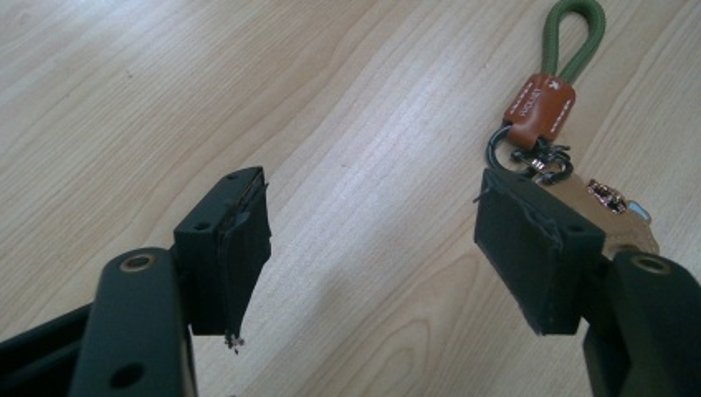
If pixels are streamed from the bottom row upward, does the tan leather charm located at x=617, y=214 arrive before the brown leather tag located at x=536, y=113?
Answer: yes
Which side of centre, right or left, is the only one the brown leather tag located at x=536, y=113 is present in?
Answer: right
